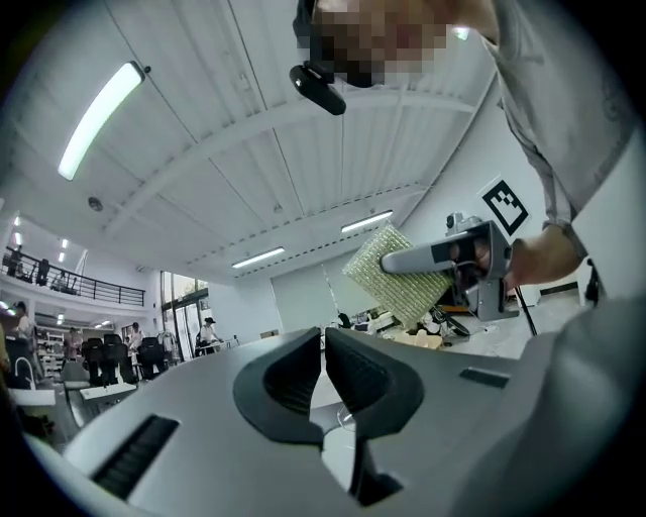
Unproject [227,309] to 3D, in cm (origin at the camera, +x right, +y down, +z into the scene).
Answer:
(-284.2, 168.5, 410.1)

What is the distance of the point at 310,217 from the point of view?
281.9 cm

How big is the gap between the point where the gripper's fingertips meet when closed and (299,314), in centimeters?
439.9

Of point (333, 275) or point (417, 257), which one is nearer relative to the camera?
point (417, 257)

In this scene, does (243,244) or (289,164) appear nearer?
(289,164)

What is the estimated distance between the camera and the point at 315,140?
57.84 inches

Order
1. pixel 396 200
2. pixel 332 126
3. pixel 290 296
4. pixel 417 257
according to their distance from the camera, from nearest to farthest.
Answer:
pixel 417 257 < pixel 332 126 < pixel 396 200 < pixel 290 296

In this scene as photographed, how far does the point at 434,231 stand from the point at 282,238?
3404 mm

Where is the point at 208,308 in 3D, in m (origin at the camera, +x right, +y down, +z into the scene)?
(-3.737, 1.805, 4.268)

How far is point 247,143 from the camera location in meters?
1.238

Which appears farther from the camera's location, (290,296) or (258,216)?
(290,296)

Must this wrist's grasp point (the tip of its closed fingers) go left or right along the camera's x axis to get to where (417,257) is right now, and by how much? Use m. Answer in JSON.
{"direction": "right", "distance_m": 0.098}

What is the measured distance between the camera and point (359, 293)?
424.9 cm

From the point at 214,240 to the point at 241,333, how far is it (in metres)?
2.992

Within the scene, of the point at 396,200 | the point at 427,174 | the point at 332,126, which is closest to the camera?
the point at 332,126

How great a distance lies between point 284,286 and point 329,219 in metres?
2.543

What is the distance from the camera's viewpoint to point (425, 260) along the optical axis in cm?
14.7

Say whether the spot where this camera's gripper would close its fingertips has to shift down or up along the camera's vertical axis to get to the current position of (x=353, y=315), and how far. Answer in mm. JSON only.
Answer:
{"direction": "down", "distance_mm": 1681}

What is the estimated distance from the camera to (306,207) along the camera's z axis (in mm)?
2547

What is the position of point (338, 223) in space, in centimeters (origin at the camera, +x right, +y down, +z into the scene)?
(40.2, -70.0, 342.6)

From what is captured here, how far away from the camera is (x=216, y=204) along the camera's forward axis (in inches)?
69.44

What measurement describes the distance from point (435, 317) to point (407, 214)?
2832mm

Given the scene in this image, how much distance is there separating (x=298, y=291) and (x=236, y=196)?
3152 mm

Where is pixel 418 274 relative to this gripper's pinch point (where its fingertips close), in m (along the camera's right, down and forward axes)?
(0.110, -0.029, 0.056)

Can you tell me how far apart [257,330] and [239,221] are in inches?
127.74

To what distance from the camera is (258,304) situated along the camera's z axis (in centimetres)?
417.9

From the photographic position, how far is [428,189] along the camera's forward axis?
280.1 cm
